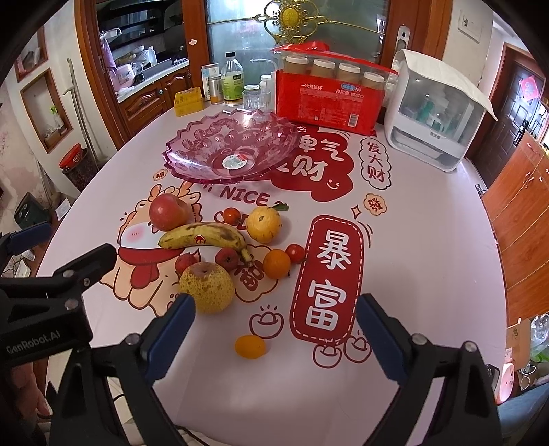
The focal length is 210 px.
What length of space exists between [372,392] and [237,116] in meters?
0.610

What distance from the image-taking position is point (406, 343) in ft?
0.220

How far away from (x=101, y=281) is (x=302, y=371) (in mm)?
370

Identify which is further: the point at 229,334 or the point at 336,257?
the point at 336,257

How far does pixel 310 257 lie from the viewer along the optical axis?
317mm

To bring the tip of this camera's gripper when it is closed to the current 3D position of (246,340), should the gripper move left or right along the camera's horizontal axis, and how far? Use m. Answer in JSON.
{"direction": "left", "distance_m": 0.036}

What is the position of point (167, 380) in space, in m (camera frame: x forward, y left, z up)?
(0.211, 0.149, -0.200)

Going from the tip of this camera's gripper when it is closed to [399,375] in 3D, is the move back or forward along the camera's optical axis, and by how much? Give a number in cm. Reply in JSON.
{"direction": "back", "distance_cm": 6.9}

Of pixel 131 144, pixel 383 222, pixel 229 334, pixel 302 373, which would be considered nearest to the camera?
pixel 302 373

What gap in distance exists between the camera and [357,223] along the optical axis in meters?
0.351

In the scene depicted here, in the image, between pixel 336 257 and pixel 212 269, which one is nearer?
pixel 212 269

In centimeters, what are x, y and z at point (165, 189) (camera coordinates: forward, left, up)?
(39.3, 23.3, 9.9)

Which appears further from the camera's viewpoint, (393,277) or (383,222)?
(383,222)

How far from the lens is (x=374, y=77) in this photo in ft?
1.225

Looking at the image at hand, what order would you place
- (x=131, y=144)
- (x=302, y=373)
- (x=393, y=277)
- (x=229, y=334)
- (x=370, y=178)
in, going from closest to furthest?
(x=302, y=373) → (x=229, y=334) → (x=393, y=277) → (x=370, y=178) → (x=131, y=144)

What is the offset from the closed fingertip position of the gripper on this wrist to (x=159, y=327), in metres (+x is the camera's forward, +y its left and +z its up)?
(-0.051, 0.054, -0.005)

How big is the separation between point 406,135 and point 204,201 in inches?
21.21

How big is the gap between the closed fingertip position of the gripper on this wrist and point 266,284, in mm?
167

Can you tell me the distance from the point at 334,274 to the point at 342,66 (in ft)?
1.626

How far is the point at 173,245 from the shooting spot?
302mm

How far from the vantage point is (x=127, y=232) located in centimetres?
33.6

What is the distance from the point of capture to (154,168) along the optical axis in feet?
1.426

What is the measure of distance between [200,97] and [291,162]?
450 mm

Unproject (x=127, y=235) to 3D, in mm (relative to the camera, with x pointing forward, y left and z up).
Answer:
(332, 286, 0)

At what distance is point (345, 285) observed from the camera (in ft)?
0.958

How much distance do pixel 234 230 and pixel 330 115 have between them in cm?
42.1

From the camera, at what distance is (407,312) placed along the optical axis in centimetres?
26.5
